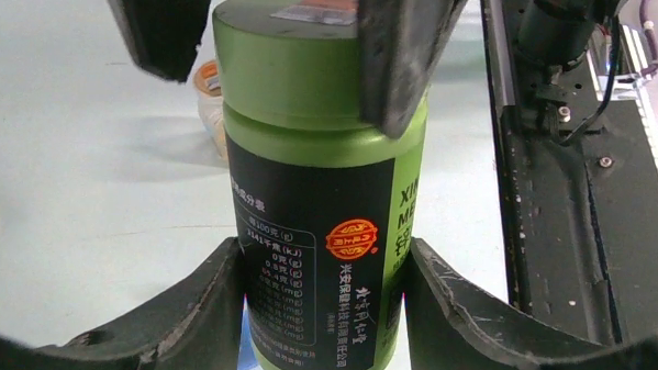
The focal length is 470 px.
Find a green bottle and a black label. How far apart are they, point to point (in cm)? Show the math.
Green bottle: pixel (324, 177), depth ≈ 10.1 cm
Black label: pixel (311, 211), depth ≈ 10.6 cm
Offset in the image plane ≈ 0.8 cm
Depth offset = 10.6 - 10.1 = 0.5 cm
Total distance = √(offset in the image plane² + depth offset²) = √(0.8² + 0.5²) = 0.9 cm
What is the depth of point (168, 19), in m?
0.099
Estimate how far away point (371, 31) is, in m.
0.069
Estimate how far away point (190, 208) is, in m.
0.412
